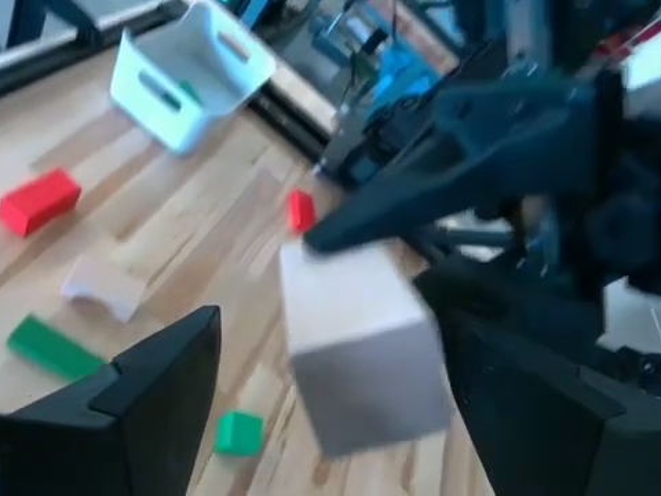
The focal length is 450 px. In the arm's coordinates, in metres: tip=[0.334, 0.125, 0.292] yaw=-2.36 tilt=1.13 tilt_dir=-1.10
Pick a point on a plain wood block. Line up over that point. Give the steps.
Plain wood block: pixel (360, 345)
Spot straight below the gripper: (340, 330)
Offset right in the picture: about -0.007 m (as if seen from straight overhead; perspective puts the point's pixel right of the landing spot)
Offset up in the picture: about -0.013 m
Picture right, in the arm's axes = (cos(yaw), sin(yaw)) = (cos(-2.36), sin(-2.36)) = (-0.710, -0.704)
Picture up, in the arm's axes = (-sin(yaw), cos(yaw)) = (0.704, -0.710)
Move = offset right * picture right + offset up * picture up = -0.007 * (-0.710, -0.704) + (-0.013) * (0.704, -0.710) = (-0.004, 0.014) m
Target = tip + move = (0.334, 0.125) + (-0.004, 0.014) = (0.330, 0.139) m
Length of the move = sqrt((-0.004)^2 + 0.014^2) = 0.015 m
Lined up before the move (within 0.02 m)? 0.015 < 0.02, so yes
